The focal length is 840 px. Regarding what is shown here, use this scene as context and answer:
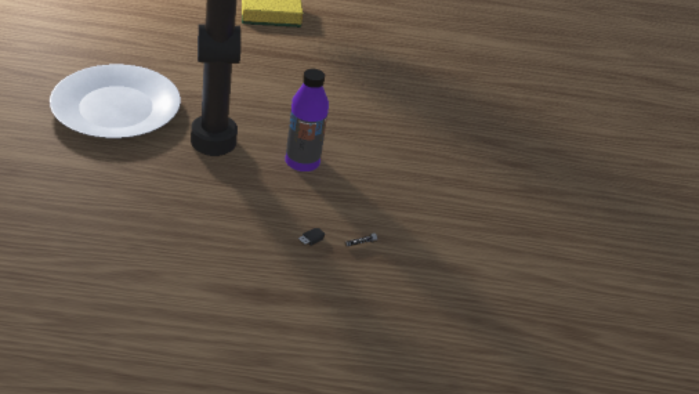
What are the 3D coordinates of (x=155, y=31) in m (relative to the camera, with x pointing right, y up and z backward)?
(-0.351, 0.300, -1.496)

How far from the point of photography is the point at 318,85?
1169 mm

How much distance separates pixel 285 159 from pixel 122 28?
45.6 centimetres

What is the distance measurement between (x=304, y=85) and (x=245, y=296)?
31.6 centimetres

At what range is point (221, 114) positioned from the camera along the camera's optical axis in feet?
3.992

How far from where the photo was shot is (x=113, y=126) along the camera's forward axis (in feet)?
4.146

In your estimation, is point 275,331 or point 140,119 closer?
point 275,331

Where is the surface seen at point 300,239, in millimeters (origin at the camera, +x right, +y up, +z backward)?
(-66, -57, -1132)

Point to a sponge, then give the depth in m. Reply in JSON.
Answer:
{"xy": [271, 8], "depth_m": 1.551}

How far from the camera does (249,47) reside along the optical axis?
1.497 metres

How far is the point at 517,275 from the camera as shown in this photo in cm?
115.2

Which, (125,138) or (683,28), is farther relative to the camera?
(683,28)

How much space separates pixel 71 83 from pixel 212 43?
0.316 meters

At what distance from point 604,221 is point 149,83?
0.735 metres

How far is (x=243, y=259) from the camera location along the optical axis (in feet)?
3.609

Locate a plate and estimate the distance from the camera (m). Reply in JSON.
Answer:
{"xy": [115, 101], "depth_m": 1.312}

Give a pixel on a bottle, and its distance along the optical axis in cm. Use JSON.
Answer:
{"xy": [307, 123], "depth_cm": 119.6}

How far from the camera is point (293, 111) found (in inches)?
47.19

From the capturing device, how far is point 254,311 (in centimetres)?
103.6

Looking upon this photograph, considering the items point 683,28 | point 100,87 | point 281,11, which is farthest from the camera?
point 683,28
